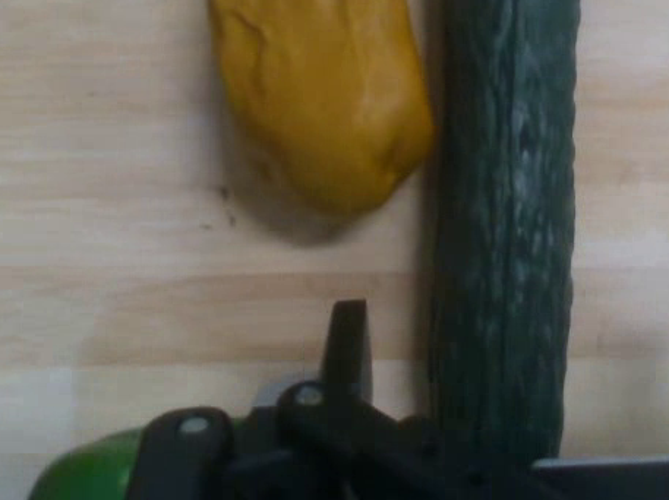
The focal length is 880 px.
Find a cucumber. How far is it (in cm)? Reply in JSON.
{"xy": [504, 158], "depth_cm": 21.6}
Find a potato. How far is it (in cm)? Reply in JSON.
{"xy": [314, 41], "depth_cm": 20.7}
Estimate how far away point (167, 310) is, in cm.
25.0
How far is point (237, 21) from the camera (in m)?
0.210
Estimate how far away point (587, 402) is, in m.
0.238
